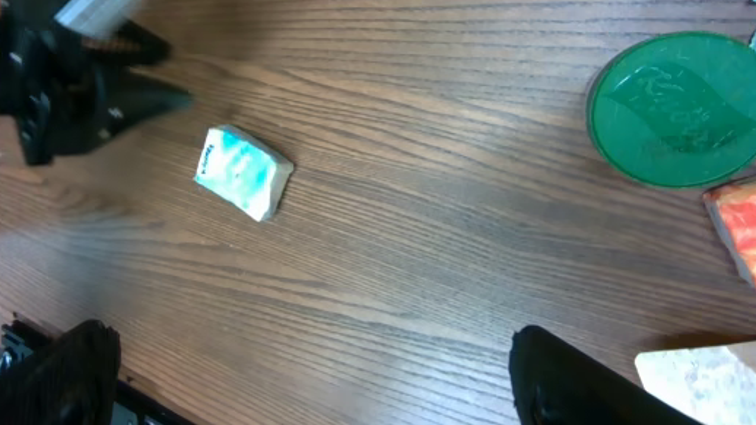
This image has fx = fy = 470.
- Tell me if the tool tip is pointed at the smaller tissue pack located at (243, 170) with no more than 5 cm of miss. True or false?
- false
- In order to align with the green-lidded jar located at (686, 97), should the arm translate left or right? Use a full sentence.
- From the hand's current position, the green-lidded jar located at (686, 97) is to the right.
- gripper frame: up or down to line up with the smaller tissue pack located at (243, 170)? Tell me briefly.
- It's down.
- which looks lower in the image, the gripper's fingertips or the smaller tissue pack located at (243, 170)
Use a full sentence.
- The gripper's fingertips are lower in the image.
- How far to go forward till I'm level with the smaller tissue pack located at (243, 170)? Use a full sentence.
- The axial distance from the jaws to the smaller tissue pack located at (243, 170) is 0.272 m.
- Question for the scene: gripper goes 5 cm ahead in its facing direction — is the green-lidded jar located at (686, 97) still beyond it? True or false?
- true
